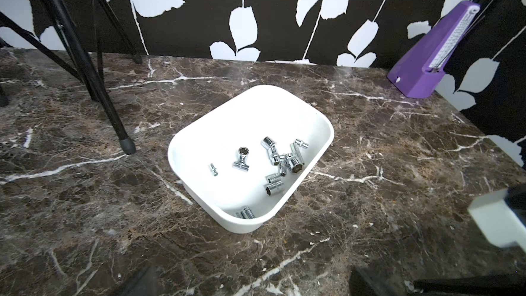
Relative to the hand, does the white storage box at pixel (265, 111) fall on the left or right? right
Is the small chrome socket at pixel (275, 187) positioned to the left or right of the gripper in this frame? right
Still short of the small chrome socket at pixel (275, 187) after the jaws advance 0.09 m straight ahead? (Y/N) Y
Forward gap along the approach axis between gripper tips and the white storage box at pixel (265, 111)? roughly 0.330 m
